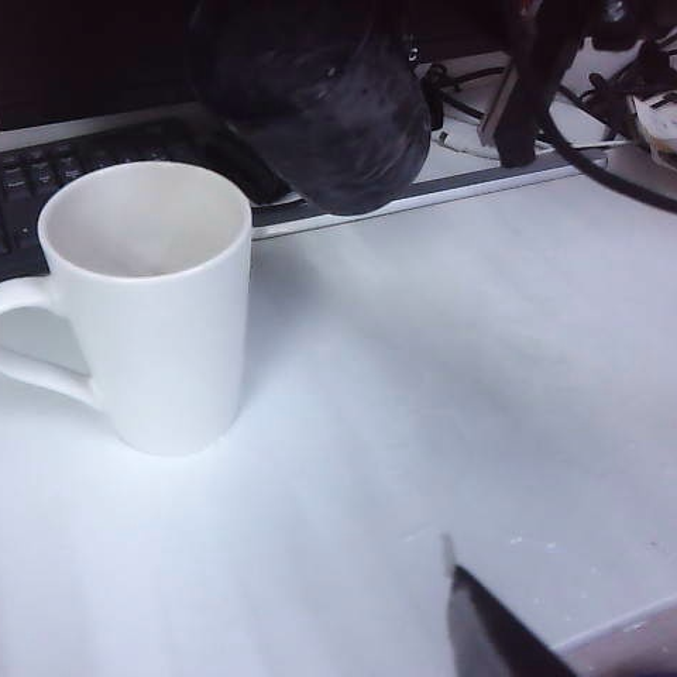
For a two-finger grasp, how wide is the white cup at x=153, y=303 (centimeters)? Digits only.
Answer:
10.3
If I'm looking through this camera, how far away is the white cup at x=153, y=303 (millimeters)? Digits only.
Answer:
242
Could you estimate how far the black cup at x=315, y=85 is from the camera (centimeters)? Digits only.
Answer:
22.9
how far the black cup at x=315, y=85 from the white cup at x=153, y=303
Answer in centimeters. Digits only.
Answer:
9.9
